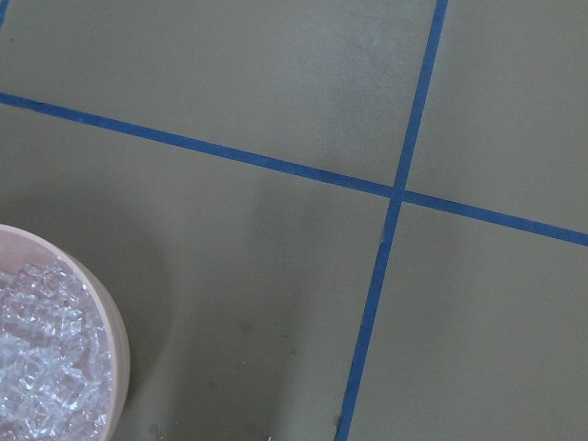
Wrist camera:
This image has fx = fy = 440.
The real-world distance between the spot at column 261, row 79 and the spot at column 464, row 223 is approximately 21.9cm.
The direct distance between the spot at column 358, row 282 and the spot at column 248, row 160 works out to 14.2cm.
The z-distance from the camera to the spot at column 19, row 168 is 39.3cm.
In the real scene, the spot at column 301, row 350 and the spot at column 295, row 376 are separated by 2.1cm, point to point.
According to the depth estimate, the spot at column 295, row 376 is 35.7cm from the camera.
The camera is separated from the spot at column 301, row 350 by 36.0cm.
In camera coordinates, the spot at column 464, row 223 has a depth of 37.2cm.
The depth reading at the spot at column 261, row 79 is 39.9cm.
